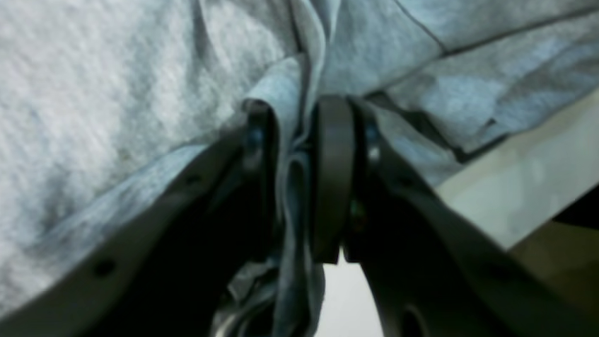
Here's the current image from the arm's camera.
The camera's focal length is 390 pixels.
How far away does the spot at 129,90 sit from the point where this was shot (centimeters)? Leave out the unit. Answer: 16.1
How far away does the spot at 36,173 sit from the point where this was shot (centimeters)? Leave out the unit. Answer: 15.7
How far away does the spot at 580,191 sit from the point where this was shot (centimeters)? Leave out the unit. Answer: 24.8
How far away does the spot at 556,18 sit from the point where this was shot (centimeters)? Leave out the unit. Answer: 18.4
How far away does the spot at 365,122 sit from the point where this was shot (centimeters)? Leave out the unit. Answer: 9.7
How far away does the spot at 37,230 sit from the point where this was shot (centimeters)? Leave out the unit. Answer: 15.7
